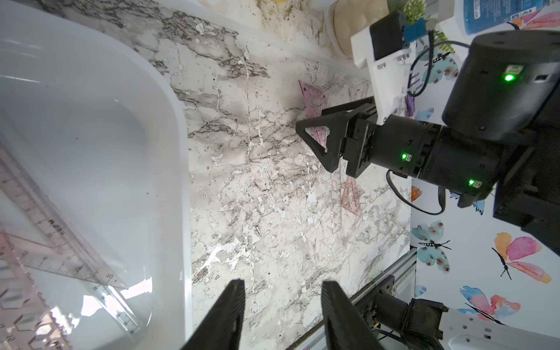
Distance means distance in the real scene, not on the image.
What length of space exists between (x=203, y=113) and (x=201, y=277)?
168 millimetres

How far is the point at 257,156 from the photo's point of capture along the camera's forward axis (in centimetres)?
25.5

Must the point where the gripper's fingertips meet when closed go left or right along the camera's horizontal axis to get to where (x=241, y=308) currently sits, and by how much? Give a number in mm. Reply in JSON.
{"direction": "left", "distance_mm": 19}

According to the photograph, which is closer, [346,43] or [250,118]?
[250,118]

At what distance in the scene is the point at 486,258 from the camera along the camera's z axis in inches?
21.35

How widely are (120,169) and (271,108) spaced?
17.9cm

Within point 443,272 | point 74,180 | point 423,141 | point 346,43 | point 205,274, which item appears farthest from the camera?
point 443,272

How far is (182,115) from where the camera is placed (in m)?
0.138

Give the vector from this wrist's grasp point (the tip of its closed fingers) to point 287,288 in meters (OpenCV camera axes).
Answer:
(0.008, 0.106, 0.204)

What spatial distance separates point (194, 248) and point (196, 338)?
167mm

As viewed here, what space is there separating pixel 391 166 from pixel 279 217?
0.155 metres

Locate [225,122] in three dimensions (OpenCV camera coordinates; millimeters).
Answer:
(-66, -61, 227)

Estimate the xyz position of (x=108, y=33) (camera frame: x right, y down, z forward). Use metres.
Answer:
(-0.143, -0.112, 0.161)

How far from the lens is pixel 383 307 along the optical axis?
43.8 cm

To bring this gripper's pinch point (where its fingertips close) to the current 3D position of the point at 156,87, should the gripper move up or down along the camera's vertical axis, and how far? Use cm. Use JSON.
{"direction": "up", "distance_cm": 10.8}

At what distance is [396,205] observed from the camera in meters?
0.549

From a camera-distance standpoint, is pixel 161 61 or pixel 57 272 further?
pixel 161 61

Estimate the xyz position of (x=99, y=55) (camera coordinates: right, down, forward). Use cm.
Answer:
(-11.2, -7.1, 12.0)

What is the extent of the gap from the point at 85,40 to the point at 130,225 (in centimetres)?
13.2

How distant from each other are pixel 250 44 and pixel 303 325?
0.399 meters

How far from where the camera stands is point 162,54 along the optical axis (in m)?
0.185

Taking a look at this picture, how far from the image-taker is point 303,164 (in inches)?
12.22

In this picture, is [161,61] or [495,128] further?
[161,61]

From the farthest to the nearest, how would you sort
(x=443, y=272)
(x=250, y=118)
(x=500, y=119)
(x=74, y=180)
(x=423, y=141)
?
(x=443, y=272)
(x=250, y=118)
(x=423, y=141)
(x=74, y=180)
(x=500, y=119)

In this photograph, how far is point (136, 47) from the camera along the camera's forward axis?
0.566ft

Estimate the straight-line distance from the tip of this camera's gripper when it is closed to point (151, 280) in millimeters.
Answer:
160

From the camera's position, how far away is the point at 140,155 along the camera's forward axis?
0.581 feet
